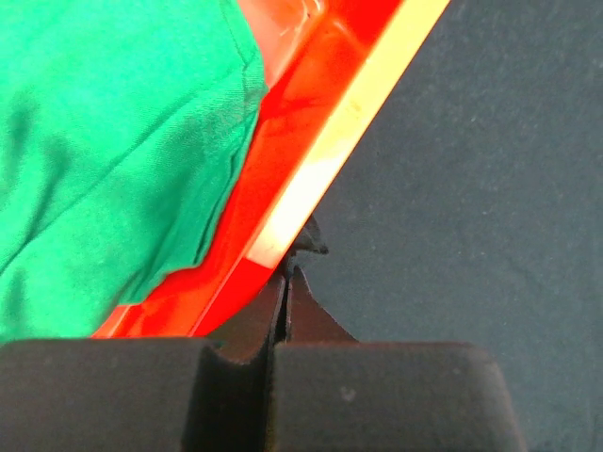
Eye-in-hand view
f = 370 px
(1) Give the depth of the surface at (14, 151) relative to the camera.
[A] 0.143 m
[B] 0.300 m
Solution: [A] 0.143 m
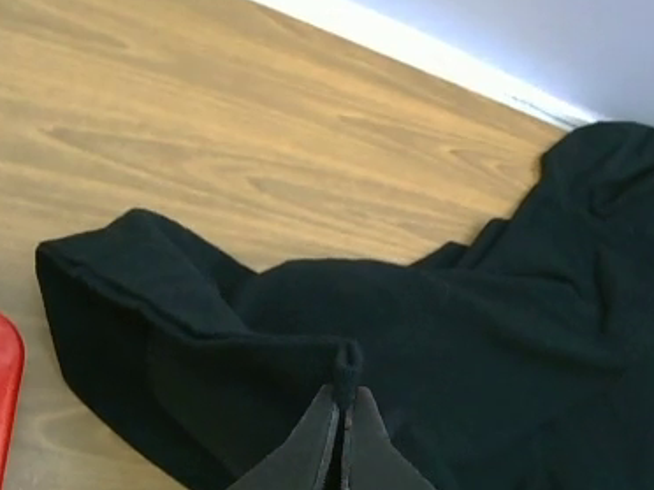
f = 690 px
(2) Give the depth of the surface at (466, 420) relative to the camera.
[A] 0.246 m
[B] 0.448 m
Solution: [B] 0.448 m
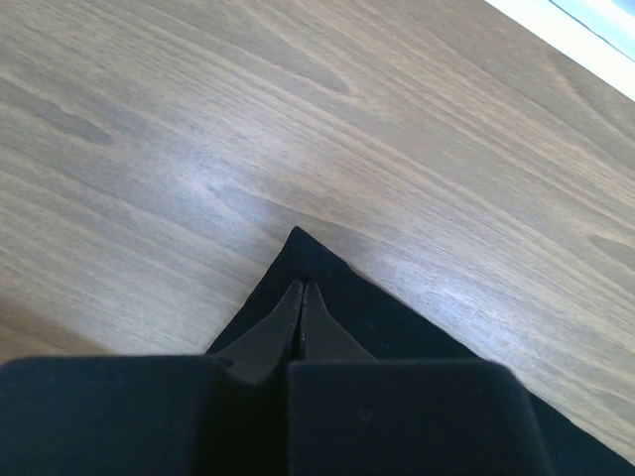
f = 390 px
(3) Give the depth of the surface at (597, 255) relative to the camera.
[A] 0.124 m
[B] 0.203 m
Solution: [B] 0.203 m
